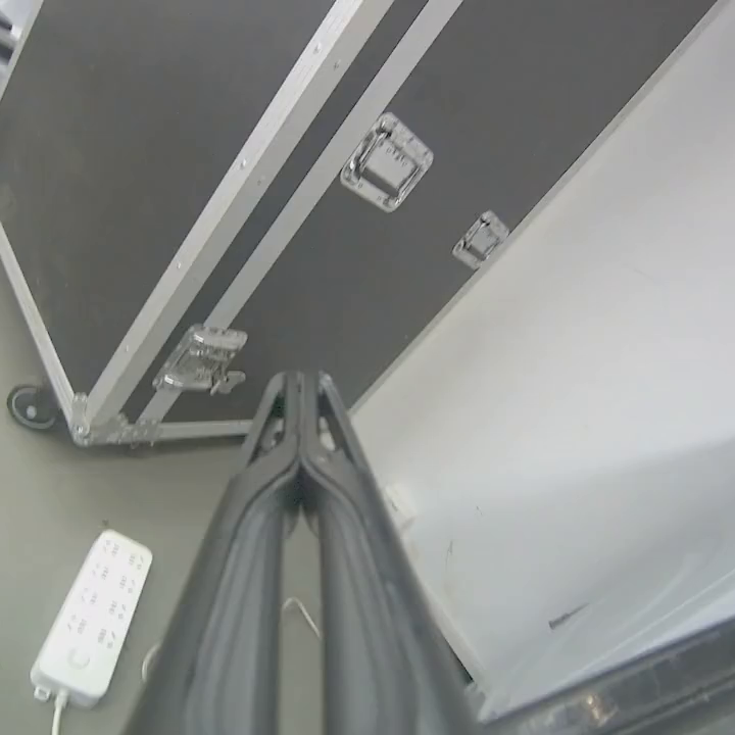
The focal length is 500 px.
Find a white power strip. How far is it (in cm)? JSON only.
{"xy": [90, 617], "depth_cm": 69.7}
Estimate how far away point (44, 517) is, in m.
0.808
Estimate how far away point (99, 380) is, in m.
0.782
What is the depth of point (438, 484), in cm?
114.0
